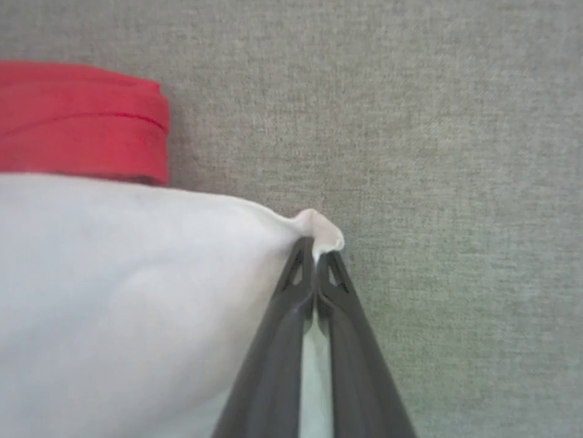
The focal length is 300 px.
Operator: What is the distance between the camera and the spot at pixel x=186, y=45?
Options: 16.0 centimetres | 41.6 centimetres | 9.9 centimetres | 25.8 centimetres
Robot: 9.9 centimetres
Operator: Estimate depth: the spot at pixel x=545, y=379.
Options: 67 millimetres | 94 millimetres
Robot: 94 millimetres
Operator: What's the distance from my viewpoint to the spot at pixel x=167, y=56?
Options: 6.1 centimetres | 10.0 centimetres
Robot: 10.0 centimetres
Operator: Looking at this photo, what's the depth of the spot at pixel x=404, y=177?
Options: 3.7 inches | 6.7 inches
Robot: 3.7 inches
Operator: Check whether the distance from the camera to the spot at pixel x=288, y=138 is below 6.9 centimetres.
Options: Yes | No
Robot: No
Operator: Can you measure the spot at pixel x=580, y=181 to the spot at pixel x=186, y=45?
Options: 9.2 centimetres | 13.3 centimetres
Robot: 13.3 centimetres
